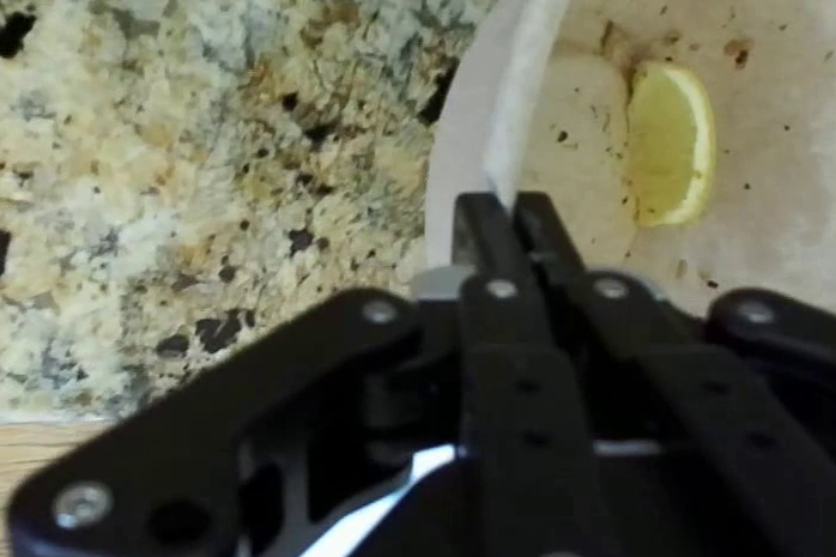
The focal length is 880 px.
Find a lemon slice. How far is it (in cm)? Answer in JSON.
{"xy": [671, 122], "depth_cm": 24.2}
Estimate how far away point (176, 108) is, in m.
0.328
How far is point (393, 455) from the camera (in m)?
0.124
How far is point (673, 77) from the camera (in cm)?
24.1
